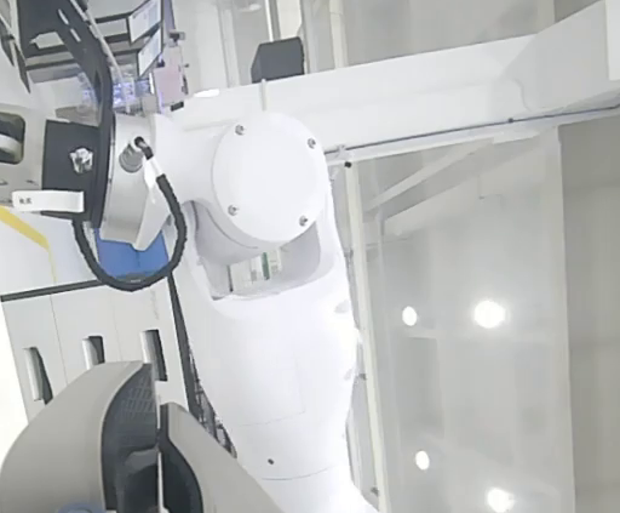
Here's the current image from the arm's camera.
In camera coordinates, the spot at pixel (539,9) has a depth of 357 centimetres.
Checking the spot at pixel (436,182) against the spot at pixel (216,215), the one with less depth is the spot at pixel (216,215).
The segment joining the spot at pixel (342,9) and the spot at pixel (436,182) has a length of 169 centimetres.
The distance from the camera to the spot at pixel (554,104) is 326 centimetres.
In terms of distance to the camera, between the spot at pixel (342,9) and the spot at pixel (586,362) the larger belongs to the spot at pixel (342,9).
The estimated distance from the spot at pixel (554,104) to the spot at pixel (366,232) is 204 centimetres.
